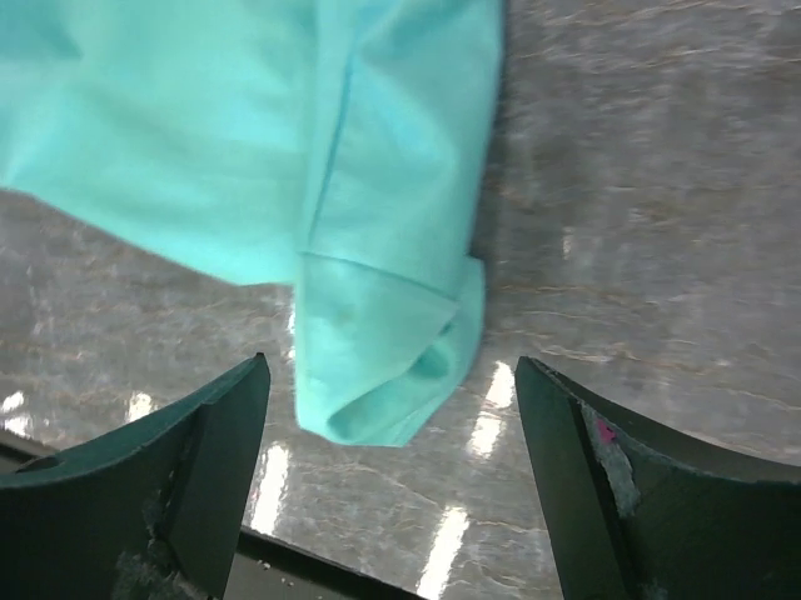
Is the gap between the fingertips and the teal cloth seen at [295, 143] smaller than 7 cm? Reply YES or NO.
NO
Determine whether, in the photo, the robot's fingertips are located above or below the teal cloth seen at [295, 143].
below
